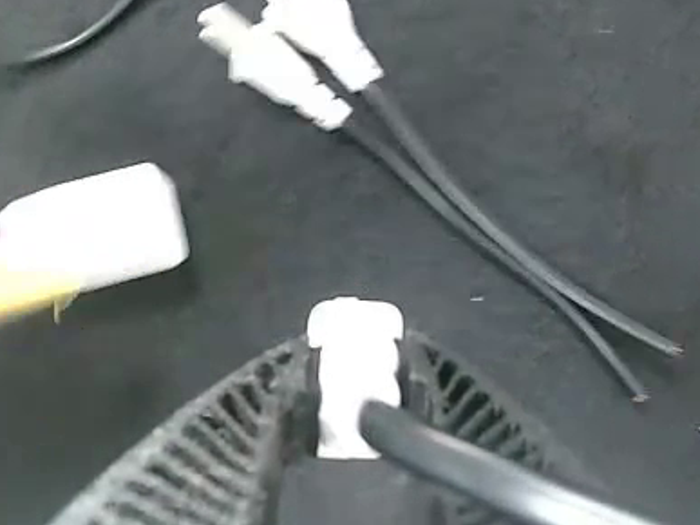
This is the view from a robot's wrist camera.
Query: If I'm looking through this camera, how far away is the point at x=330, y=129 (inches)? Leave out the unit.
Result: 10.3
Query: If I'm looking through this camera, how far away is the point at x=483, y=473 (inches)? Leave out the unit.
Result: 3.7
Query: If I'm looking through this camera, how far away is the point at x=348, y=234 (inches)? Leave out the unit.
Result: 10.1
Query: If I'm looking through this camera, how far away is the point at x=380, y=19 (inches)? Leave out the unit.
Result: 10.4
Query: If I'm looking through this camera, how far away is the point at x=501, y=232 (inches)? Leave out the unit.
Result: 9.8
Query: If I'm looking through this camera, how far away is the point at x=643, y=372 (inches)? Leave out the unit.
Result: 9.5
